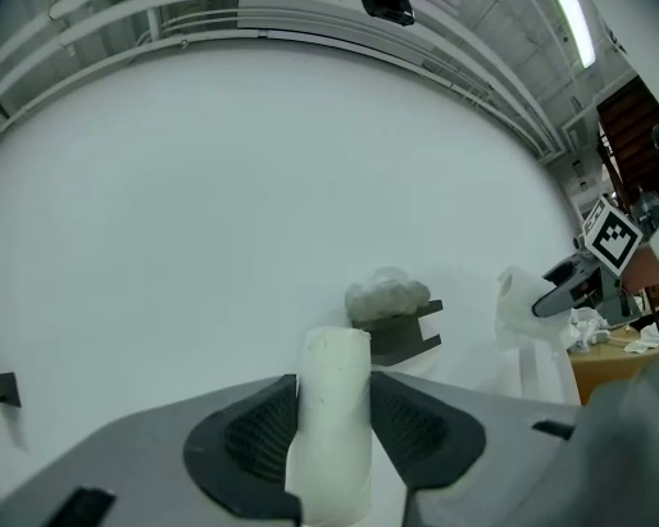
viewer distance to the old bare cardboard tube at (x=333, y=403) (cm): 9.2
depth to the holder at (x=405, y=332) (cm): 40.0
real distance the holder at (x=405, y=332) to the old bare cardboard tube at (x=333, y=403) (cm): 36.0
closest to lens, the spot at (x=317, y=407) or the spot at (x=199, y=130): spot at (x=317, y=407)
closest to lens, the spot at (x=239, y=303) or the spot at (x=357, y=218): spot at (x=239, y=303)
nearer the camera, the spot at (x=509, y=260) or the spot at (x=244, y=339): spot at (x=244, y=339)
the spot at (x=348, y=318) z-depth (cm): 37.8
